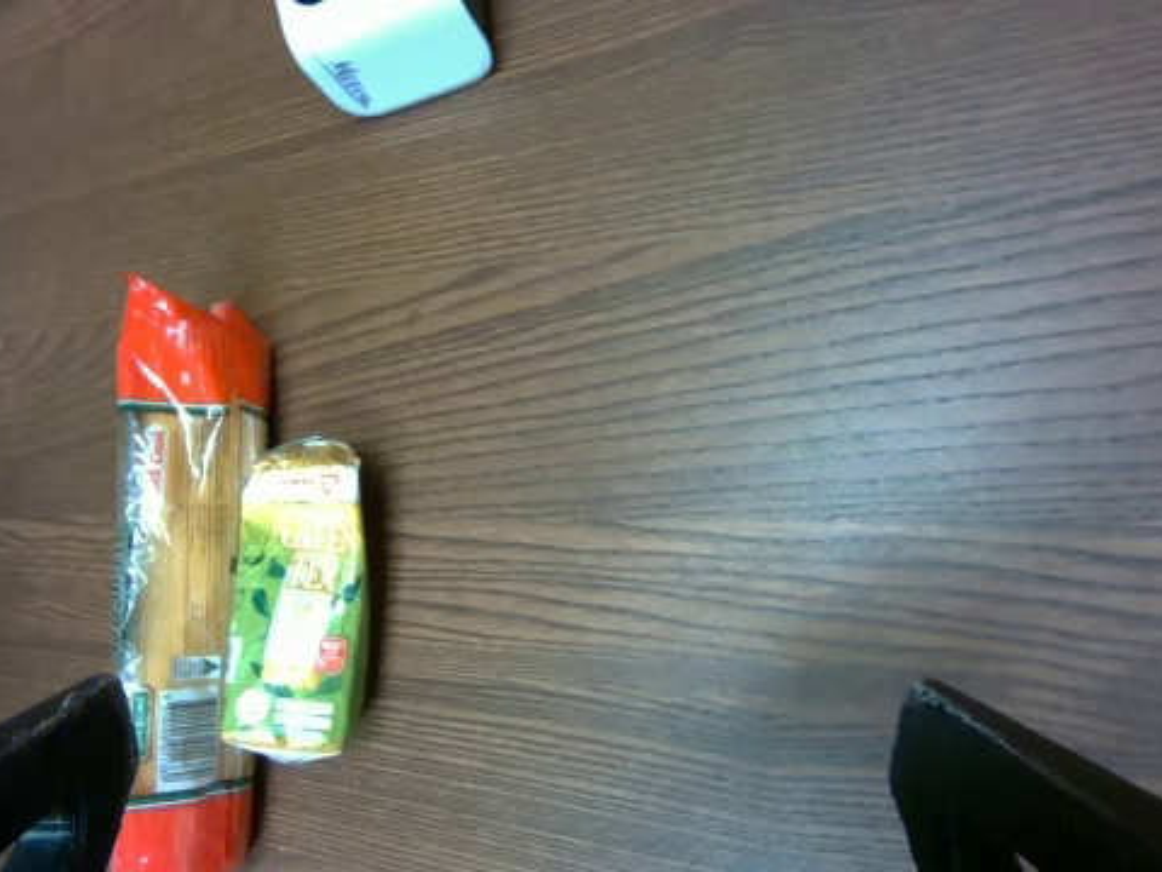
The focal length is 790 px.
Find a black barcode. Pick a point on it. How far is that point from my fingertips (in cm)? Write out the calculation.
Where the fingertips would meet: pixel (506, 721), depth: about 9.5 cm
Black barcode: pixel (190, 706), depth: about 35.5 cm
Forward = object depth - fingertip depth = 35.5 - 9.5 = 26.0 cm
Right of the fingertips: about -14.5 cm
Down from the fingertips: about 9.0 cm
Total distance = sqrt(forward^2 + right^2 + down^2) = sqrt(26.0^2 + (-14.5)^2 + 9.0^2) = 31.1 cm
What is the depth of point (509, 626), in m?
0.35
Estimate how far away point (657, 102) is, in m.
0.35
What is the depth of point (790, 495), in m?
0.30
